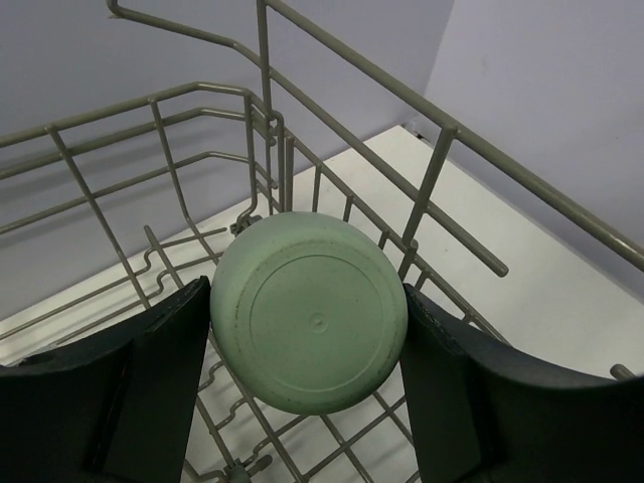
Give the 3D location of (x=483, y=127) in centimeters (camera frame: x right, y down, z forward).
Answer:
(20.1, -14.4, 48.2)

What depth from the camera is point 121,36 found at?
0.769 feet

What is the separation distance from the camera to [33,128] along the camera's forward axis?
23.2cm

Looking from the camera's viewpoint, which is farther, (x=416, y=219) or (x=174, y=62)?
(x=174, y=62)

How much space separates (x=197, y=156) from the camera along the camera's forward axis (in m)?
0.314

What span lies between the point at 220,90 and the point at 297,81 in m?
0.103

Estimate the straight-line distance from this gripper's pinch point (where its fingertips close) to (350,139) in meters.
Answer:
0.073

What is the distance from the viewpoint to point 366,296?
11.0 centimetres

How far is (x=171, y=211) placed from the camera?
35.1cm

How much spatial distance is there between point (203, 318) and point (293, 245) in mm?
50

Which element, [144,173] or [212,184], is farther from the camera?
[212,184]

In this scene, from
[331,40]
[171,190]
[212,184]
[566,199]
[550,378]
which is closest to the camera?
[550,378]

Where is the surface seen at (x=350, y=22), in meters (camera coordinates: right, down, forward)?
(0.027, -0.198, 0.350)

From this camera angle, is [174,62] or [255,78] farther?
[255,78]

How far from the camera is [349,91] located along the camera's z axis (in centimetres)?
41.6

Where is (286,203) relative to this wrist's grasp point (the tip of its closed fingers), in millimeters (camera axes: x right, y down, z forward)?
(-19, -47, 134)

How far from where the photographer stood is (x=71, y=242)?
11.98 inches

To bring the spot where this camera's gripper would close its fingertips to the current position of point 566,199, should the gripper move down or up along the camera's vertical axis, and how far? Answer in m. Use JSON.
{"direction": "up", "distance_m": 0.030}

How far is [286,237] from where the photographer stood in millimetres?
107

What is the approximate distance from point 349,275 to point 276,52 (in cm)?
27.0

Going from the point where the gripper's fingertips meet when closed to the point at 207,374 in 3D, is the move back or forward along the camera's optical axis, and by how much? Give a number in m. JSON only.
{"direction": "forward", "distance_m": 0.145}

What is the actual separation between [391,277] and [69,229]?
0.914 feet

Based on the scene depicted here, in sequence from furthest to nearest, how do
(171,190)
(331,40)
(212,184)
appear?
1. (212,184)
2. (171,190)
3. (331,40)

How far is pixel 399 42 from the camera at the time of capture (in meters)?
0.417

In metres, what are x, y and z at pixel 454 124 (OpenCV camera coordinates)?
(0.043, -0.038, 0.126)

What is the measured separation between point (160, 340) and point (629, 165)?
45.3 cm

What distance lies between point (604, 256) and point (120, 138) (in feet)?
1.610
